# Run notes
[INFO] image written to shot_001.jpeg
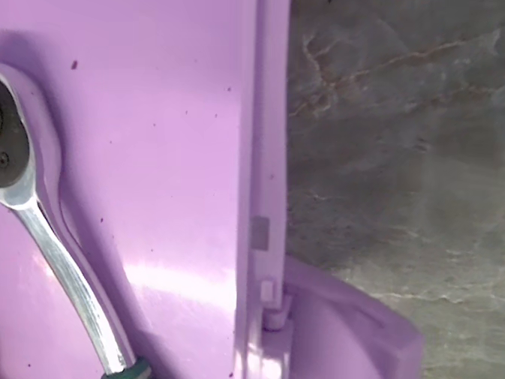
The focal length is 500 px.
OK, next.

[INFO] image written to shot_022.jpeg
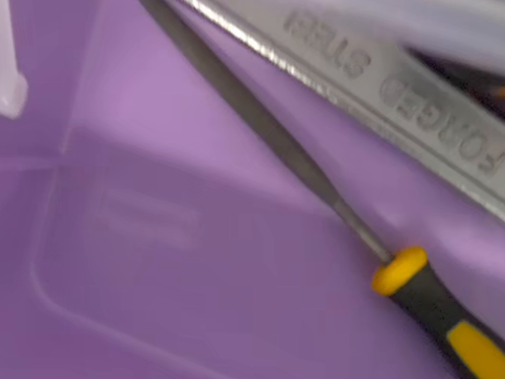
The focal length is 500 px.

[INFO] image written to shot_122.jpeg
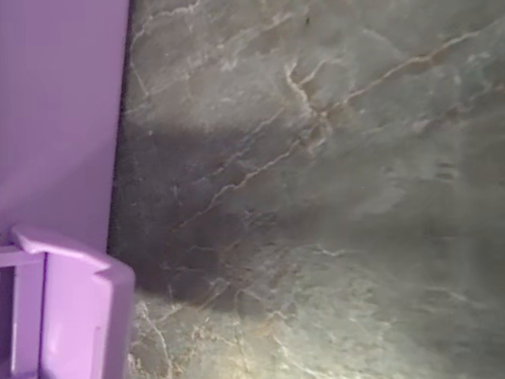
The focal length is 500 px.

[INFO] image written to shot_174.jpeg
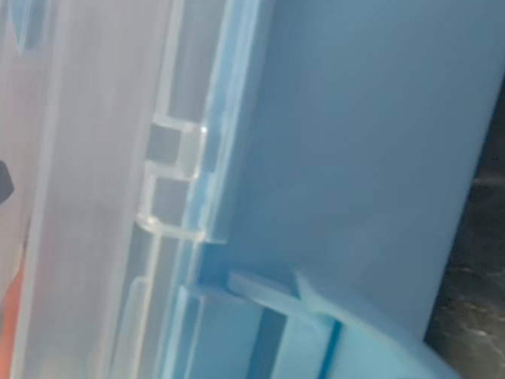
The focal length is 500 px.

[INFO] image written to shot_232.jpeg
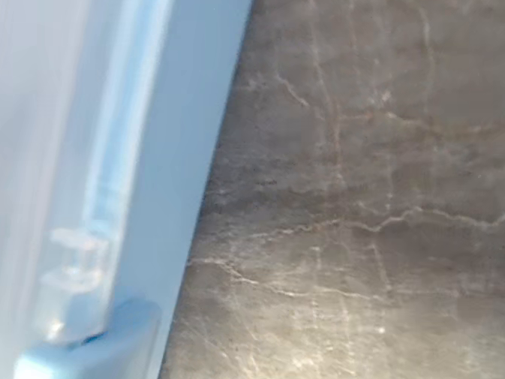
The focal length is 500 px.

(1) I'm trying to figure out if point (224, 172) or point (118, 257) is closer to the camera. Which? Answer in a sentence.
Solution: In the depth comparison of point (224, 172) and point (118, 257), the closer one is point (118, 257).
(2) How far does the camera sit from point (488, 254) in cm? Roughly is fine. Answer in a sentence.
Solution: Point (488, 254) sits 15 cm from the camera.
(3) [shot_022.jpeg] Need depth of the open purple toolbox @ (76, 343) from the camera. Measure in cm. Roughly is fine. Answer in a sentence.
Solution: The scene depth at the open purple toolbox @ (76, 343) is 15 cm.
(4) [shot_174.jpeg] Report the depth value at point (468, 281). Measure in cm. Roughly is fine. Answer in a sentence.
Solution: The distance between the camera and point (468, 281) comes out to 15 cm.
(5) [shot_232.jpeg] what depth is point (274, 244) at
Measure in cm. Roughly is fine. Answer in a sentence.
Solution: Point (274, 244) lies at roughly 16 cm from the camera.
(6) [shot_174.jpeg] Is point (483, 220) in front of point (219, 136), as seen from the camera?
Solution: No
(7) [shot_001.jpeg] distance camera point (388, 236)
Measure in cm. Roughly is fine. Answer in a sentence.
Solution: Point (388, 236) sits 17 cm from the camera.
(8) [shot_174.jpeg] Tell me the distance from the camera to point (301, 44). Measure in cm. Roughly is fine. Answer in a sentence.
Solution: Relative to the camera, point (301, 44) sits at a depth of 8 cm.
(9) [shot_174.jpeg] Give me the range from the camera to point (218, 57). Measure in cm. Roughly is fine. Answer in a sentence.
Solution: The scene depth at point (218, 57) is 8 cm.
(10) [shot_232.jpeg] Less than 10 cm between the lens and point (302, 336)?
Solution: No
